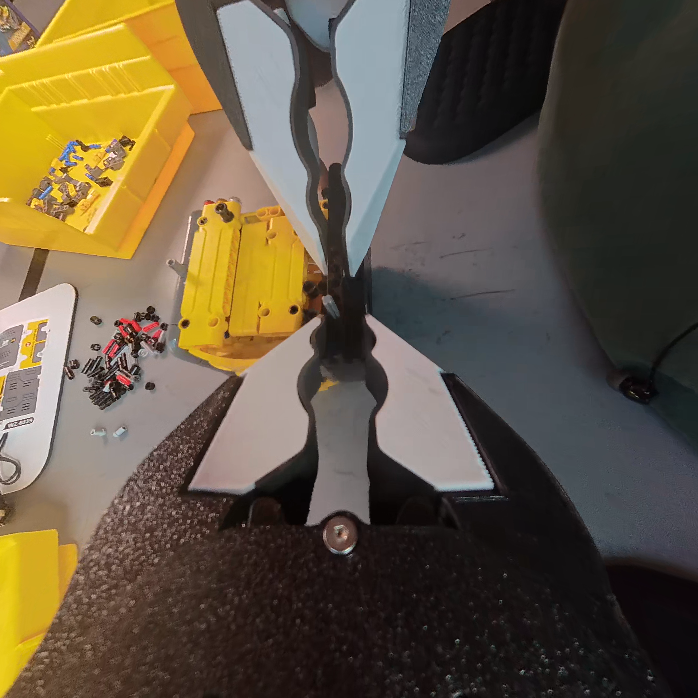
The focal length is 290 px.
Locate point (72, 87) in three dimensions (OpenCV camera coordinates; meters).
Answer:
(-0.342, -0.325, 0.363)

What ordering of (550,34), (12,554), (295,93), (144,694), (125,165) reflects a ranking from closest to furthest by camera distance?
(144,694), (295,93), (12,554), (550,34), (125,165)

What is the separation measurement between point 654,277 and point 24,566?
1.320 ft

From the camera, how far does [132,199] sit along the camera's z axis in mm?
306

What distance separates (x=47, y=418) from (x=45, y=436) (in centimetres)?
1.8

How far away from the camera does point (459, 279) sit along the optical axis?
8.63 inches

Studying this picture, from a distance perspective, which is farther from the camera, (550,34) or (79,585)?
(550,34)

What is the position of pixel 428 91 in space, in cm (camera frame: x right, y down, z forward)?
(7.0, -22.7, 25.8)

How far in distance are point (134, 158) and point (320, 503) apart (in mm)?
375

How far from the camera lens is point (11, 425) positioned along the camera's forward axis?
288 millimetres

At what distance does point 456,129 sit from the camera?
23.9 centimetres

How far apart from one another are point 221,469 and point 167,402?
0.762ft

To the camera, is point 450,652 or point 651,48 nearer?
point 450,652

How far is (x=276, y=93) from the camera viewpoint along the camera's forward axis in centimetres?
11.0

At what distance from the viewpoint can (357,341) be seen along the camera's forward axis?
0.459 feet

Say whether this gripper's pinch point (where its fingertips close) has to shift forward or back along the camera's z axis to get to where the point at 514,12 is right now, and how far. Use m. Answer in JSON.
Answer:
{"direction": "forward", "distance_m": 0.106}

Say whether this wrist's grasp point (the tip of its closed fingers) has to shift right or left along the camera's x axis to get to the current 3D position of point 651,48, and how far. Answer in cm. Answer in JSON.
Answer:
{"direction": "right", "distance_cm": 13.1}

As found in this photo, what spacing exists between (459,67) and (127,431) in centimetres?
43.4

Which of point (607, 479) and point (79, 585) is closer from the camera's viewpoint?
point (79, 585)

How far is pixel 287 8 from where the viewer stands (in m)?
0.111

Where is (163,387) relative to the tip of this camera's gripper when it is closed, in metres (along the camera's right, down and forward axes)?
(-0.168, 0.049, 0.112)

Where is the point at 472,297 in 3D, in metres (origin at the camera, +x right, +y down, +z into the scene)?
(0.089, -0.037, 0.212)

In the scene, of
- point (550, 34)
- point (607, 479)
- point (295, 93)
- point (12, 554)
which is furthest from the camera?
point (550, 34)

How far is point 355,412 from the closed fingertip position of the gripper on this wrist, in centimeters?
8.3

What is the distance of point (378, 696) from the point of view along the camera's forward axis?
0.037 metres

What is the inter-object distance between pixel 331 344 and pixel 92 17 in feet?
1.920

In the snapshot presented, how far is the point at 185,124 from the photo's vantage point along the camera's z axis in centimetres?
35.8
